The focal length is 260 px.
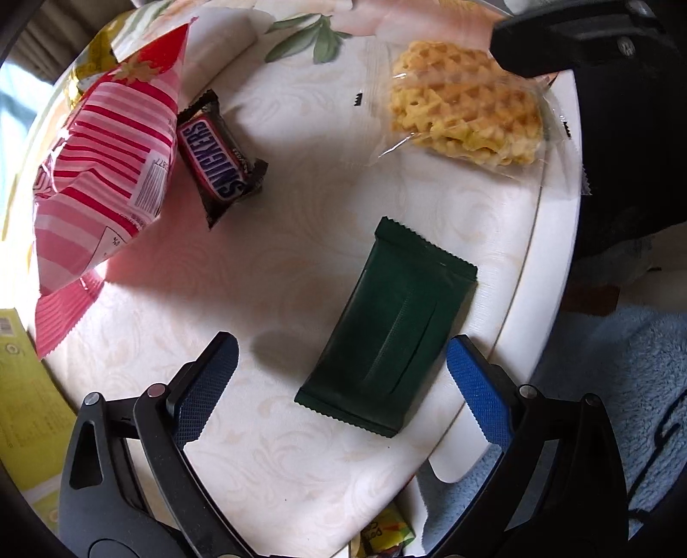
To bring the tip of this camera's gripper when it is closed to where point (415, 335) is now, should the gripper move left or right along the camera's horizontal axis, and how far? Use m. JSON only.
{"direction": "right", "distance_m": 0.033}

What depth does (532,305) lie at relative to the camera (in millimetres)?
98

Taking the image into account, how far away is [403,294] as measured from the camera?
11.7cm

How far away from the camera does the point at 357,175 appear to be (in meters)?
0.121

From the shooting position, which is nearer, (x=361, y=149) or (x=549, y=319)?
(x=549, y=319)

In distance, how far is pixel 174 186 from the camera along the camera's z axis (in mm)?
124

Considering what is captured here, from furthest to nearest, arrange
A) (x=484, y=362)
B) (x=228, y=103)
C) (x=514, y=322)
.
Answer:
1. (x=228, y=103)
2. (x=514, y=322)
3. (x=484, y=362)

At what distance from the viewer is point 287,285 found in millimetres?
120

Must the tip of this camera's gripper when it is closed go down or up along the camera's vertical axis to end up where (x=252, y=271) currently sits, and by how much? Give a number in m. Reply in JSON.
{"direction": "up", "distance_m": 0.031}

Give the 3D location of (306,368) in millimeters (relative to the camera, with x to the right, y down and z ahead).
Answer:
(-17, 50, 118)

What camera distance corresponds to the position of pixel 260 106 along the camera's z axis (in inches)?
4.92

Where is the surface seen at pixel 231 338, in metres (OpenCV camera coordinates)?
(-0.049, 0.033, 0.104)

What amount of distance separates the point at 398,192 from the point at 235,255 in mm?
84

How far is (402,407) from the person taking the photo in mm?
113

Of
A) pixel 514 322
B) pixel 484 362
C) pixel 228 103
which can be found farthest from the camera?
pixel 228 103

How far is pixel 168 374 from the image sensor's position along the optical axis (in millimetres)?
119

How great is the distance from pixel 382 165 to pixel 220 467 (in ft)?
0.659

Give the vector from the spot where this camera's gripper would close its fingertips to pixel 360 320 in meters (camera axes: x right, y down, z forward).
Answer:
(0.008, -0.009, -0.014)

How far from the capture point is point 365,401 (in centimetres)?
11.4

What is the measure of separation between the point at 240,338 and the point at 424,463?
11.8 cm

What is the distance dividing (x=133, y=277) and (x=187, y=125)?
3.68 inches

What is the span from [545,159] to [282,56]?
0.170 meters

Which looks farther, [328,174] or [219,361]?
[328,174]

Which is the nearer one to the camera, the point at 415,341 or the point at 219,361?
the point at 219,361

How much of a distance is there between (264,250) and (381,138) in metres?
0.080

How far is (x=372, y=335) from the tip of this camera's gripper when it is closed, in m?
0.019

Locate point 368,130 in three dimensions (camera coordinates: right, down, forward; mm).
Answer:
(13, -68, 123)
